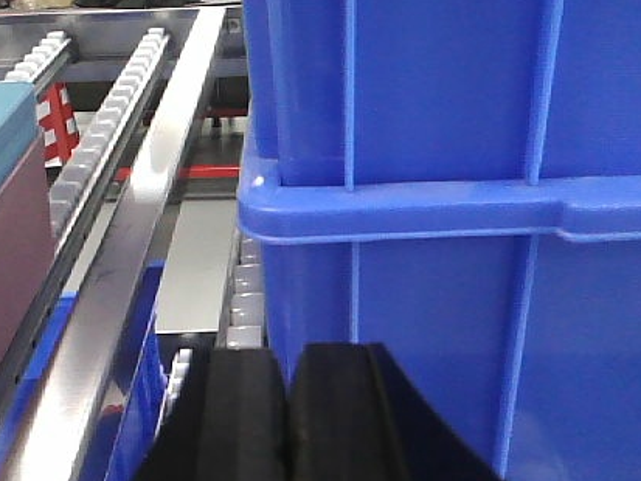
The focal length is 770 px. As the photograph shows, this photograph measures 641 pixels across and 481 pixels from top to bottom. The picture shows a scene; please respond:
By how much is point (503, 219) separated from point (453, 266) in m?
0.033

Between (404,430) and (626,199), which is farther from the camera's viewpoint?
(626,199)

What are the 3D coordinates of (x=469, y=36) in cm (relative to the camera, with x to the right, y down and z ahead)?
(5.1, -7.0, 25.9)

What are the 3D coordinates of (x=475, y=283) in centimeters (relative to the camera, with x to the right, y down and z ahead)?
(6.1, 1.7, 30.6)

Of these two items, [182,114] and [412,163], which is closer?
[412,163]

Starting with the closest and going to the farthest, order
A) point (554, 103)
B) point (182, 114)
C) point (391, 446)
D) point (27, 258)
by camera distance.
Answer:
point (391, 446)
point (554, 103)
point (27, 258)
point (182, 114)

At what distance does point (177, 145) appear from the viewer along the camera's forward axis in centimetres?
71.0

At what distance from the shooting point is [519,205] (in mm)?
275

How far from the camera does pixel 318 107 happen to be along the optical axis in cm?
27.2

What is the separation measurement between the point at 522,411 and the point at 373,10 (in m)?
0.191

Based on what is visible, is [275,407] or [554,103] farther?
[554,103]

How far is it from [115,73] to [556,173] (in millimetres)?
899

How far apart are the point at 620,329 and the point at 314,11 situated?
18.0 centimetres

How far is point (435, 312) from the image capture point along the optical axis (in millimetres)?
313

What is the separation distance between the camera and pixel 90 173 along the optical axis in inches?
28.31

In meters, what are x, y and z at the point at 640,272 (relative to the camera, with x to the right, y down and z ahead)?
(0.123, 0.012, 0.305)

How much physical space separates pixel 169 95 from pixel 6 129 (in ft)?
1.273

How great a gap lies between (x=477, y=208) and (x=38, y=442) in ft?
0.797

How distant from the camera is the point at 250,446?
0.297 ft

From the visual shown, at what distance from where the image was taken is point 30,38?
1045 millimetres

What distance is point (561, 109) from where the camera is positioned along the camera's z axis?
0.273 metres

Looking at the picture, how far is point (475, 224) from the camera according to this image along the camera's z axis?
278mm

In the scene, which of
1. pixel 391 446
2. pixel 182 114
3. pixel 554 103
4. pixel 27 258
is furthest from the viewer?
pixel 182 114
